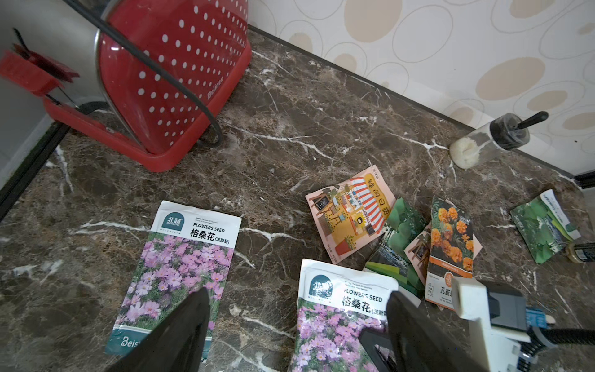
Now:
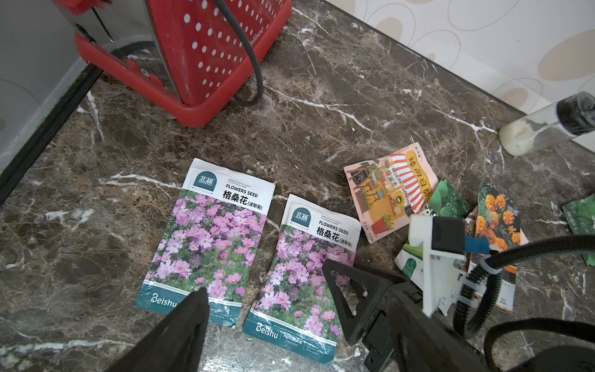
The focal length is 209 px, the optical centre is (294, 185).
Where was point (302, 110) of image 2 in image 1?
[265, 145]
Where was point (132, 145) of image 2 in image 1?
[101, 193]
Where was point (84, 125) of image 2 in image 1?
[53, 179]
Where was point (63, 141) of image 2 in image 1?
[32, 196]
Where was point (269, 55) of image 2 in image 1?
[233, 96]
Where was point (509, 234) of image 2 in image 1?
[463, 242]
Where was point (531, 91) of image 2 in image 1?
[475, 109]
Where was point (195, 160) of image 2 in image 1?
[163, 202]
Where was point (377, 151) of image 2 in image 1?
[337, 177]
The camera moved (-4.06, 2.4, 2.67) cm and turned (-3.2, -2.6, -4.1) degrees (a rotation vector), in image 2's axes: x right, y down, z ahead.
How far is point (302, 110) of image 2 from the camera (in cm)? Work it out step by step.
Match in image 1: (265, 145)
Lens distortion: small
Without the rotation = (265, 145) rotated by (3.2, 2.6, 4.1) degrees = (278, 131)
Shift in x = 278 - 302 = -24 px
Pixels from centre = 278 - 294 = -16 px
Depth = (focal length * move right - pixels from centre * move ahead) / shift = (209 * (-4.06) - (-16) * 2.67) / (-24) = (-848.54 - (-42.72)) / (-24) = -805.82 / (-24) = 33.6 cm
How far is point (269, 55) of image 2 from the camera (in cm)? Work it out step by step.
Match in image 1: (233, 96)
Lens distortion: small, but non-square pixels can throw off triangulation
Depth by eye ~ 34.7 cm
